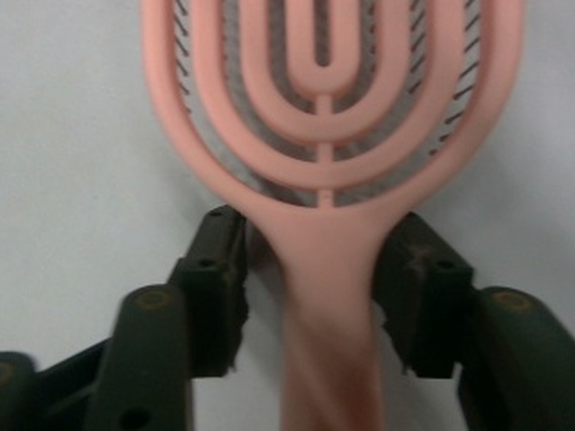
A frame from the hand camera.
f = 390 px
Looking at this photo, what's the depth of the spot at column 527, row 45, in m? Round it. 0.11
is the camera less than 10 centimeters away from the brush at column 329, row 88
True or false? true
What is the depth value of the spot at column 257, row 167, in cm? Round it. 8
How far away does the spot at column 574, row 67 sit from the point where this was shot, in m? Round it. 0.11
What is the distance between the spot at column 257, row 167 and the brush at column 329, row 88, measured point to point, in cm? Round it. 2
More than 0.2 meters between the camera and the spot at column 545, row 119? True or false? false
